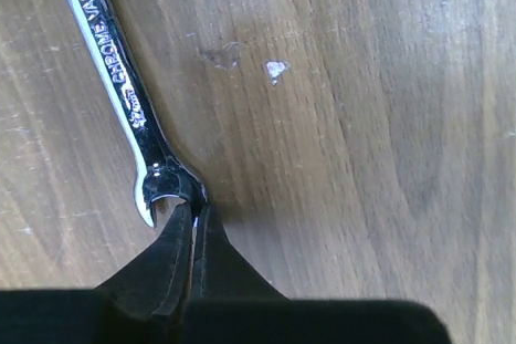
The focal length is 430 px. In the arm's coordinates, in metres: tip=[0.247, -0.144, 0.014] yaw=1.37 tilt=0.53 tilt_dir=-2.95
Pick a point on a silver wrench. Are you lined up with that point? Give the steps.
Silver wrench: pixel (164, 177)
Spot straight below the gripper: (201, 211)
Gap right in the image ≈ -0.011 m
Gap up in the image ≈ 0.014 m
Image right, in the arm's axes = (cos(yaw), sin(yaw)) = (cos(1.37), sin(1.37)) = (0.199, 0.980)
Image up, in the arm's axes = (-sin(yaw), cos(yaw)) = (-0.980, 0.199)
Move = gap right × image right + gap up × image up = -0.011 × (0.199, 0.980) + 0.014 × (-0.980, 0.199) = (-0.016, -0.008) m
Goal = tip + move = (0.247, -0.144) + (-0.016, -0.008) = (0.231, -0.152) m
Length of the move = √((-0.016)² + (-0.008)²) = 0.018 m
Lined up (within 0.02 m)? 0.018 < 0.02, so yes
